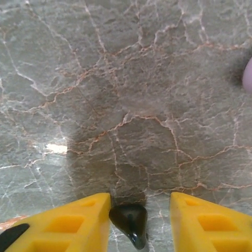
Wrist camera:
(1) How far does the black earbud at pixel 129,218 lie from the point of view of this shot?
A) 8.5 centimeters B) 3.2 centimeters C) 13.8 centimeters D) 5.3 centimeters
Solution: A
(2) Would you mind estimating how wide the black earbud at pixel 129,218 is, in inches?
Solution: 0.7 inches
